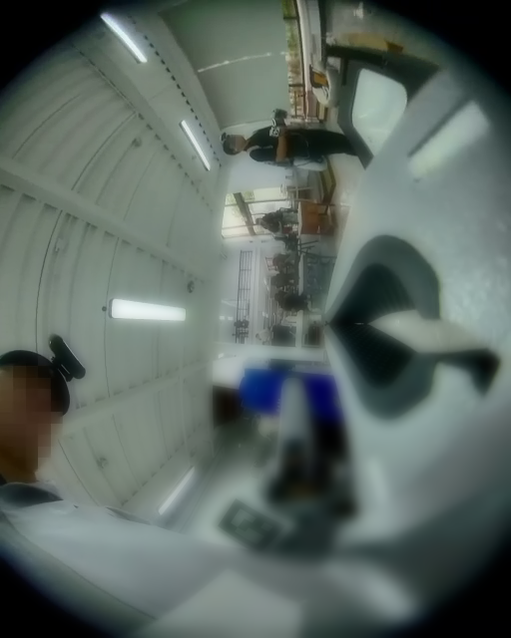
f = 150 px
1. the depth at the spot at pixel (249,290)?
About 536 centimeters.
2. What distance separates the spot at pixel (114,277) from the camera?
About 129 centimeters.
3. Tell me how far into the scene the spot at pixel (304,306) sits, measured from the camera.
About 399 centimeters.
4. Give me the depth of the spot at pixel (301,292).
About 275 centimeters.
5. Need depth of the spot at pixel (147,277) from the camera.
About 177 centimeters.
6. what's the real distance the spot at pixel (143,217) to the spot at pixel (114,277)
About 92 centimeters.
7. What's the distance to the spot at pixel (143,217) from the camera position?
About 150 centimeters.
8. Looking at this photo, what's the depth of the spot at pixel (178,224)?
About 221 centimeters.
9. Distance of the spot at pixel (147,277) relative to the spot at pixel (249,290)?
About 387 centimeters.
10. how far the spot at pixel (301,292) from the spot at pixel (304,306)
About 135 centimeters.
